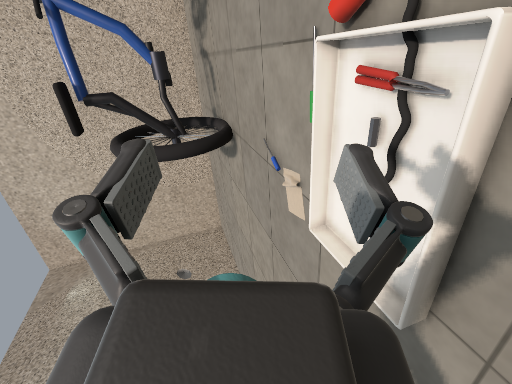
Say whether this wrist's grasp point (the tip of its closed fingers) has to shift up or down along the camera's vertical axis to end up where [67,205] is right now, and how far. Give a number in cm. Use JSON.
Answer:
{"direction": "down", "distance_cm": 2.2}

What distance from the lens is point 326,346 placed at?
0.03 metres

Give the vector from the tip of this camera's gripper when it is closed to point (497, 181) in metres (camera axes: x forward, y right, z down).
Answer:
(0.229, 0.351, 0.002)

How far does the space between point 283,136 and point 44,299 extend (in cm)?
395.0

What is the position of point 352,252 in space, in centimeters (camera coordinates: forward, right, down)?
(72.2, 27.5, 17.2)

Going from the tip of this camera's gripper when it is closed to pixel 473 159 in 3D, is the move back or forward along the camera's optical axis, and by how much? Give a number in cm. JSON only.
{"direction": "forward", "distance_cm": 22.0}

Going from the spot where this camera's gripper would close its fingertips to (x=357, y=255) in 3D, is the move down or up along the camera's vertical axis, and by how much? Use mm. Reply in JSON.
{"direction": "down", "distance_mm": 37}

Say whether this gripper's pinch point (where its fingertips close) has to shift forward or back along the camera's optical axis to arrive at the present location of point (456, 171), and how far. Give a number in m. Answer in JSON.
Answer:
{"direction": "forward", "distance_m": 0.219}

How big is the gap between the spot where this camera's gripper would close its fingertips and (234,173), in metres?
2.11

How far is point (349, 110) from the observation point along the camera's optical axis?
615 mm

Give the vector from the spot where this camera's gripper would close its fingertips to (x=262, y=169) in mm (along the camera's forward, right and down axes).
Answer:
(1289, 41, -109)

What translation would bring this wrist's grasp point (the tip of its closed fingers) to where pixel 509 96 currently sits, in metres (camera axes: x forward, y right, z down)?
(0.188, 0.327, -0.105)

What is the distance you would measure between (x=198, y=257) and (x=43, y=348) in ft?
6.20

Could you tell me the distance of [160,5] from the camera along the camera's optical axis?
9.347 feet

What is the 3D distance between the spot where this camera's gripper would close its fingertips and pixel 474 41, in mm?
413

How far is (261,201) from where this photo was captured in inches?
62.61

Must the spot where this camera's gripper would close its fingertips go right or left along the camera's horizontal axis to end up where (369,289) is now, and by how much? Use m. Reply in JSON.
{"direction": "right", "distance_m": 0.040}

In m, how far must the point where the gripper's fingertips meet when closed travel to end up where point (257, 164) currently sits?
1.37

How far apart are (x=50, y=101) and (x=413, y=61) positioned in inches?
145.27

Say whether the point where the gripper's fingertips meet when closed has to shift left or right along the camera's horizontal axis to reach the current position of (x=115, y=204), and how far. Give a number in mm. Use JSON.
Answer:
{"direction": "left", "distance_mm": 50}
